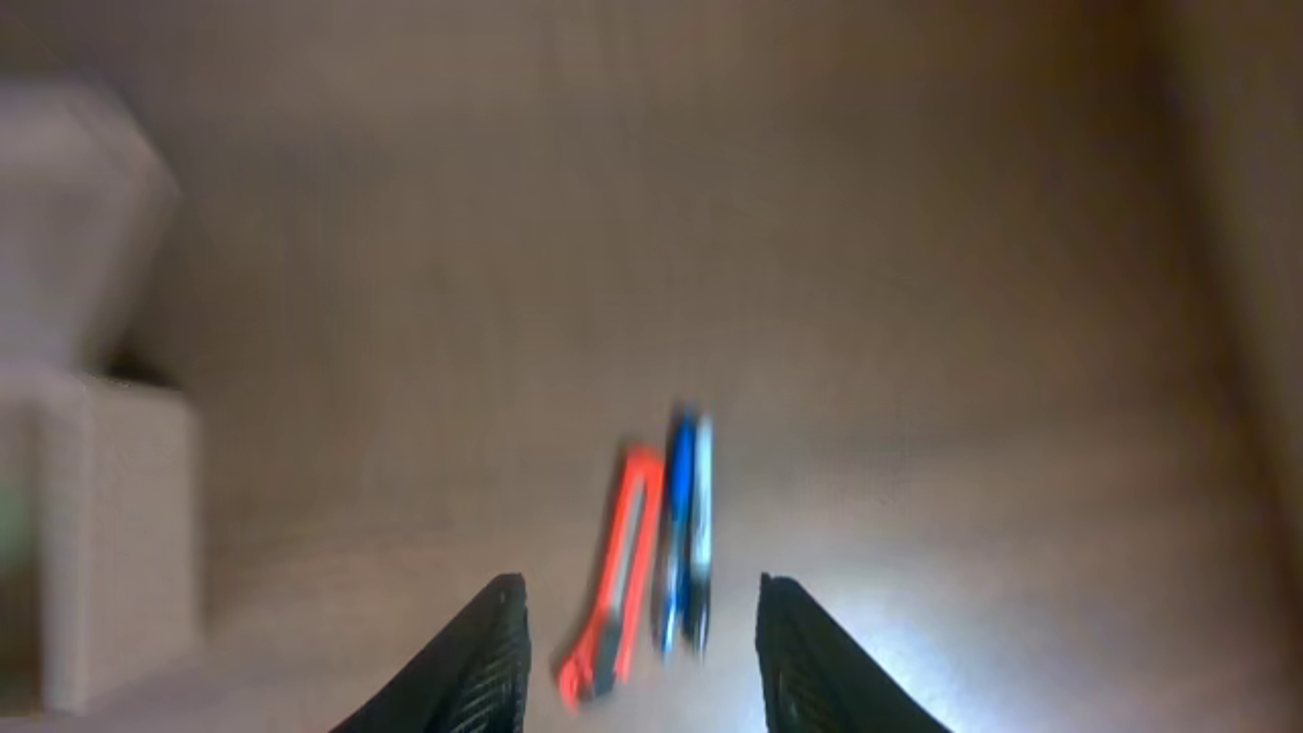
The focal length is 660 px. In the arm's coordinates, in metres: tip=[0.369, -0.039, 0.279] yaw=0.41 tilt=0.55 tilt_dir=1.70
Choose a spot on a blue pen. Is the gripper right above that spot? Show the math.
Blue pen: at (685, 430)
Where the gripper would land: (562, 474)
Error right in the picture ≈ 0.071 m
Error up in the picture ≈ 0.026 m
Picture right, in the arm's axes = (cos(yaw), sin(yaw)) = (cos(0.41), sin(0.41)) = (0.917, 0.399)
Picture up, in the arm's axes = (-sin(yaw), cos(yaw)) = (-0.399, 0.917)
Move = error right · picture right + error up · picture up = 0.071 · (0.917, 0.399) + 0.026 · (-0.399, 0.917) = (0.055, 0.052) m
Goal = tip + move = (0.369, -0.039) + (0.055, 0.052) = (0.424, 0.013) m
Length of the move = √(0.055² + 0.052²) = 0.076 m
Lined up (within 0.02 m)? 0.076 ≥ 0.02, so no
